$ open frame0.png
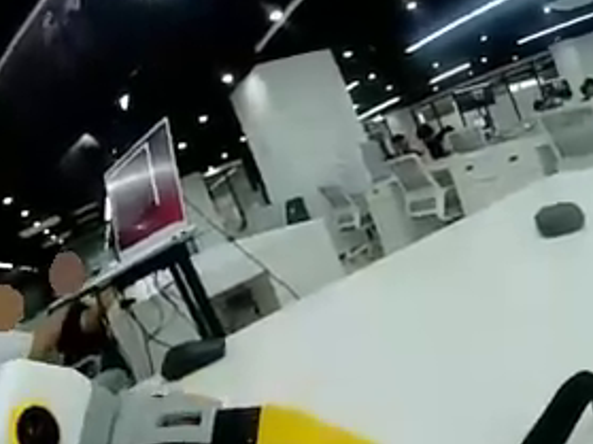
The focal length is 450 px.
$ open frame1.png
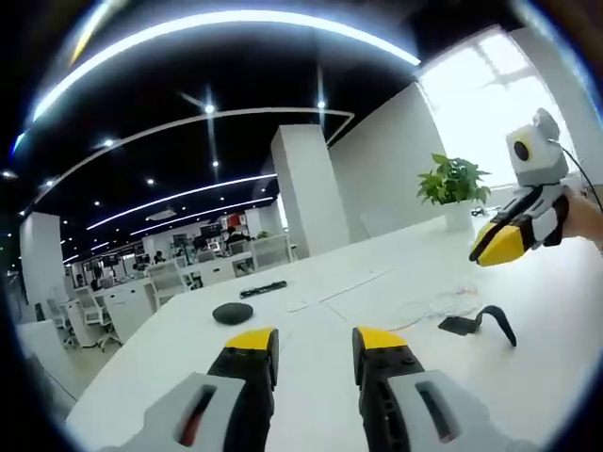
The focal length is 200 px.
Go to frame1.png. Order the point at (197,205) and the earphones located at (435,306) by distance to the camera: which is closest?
The earphones located at (435,306).
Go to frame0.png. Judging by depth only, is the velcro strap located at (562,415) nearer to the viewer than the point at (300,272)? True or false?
True
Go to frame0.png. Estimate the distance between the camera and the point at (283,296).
Somewhere near 2.190 m.
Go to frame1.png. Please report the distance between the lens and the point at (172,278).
About 1.761 m.
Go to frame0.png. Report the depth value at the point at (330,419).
Maybe 0.310 m.
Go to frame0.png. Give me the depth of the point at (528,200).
The depth is 0.842 m.
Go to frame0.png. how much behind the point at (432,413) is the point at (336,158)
It's 4.501 m deeper.
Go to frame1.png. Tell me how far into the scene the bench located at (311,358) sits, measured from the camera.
Maybe 0.224 m.
